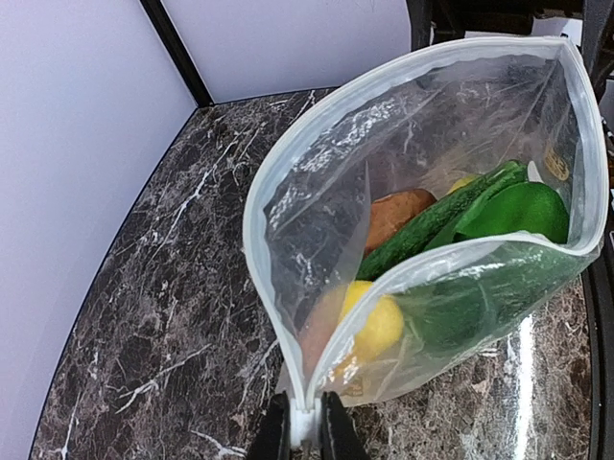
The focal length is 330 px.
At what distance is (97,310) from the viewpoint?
1.481 ft

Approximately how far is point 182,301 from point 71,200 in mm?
284

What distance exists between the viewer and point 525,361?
0.822ft

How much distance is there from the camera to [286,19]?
581 mm

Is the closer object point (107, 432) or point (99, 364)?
point (107, 432)

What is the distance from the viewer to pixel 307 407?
0.270 feet

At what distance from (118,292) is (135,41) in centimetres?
52.1

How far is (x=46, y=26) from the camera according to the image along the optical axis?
0.372 metres

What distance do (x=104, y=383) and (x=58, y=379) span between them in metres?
0.122

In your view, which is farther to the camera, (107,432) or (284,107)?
(284,107)

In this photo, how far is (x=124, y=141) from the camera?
57.6 cm

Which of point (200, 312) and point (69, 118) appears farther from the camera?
point (69, 118)

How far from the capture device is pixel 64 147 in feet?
1.488

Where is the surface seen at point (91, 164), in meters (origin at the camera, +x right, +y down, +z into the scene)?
(-0.376, -0.122, 0.509)

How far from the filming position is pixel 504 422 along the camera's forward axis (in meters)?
0.226

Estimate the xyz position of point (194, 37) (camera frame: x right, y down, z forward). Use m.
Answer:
(-0.247, -0.458, 0.660)

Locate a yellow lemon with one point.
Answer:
[374,321]

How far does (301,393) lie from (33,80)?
23.58 inches
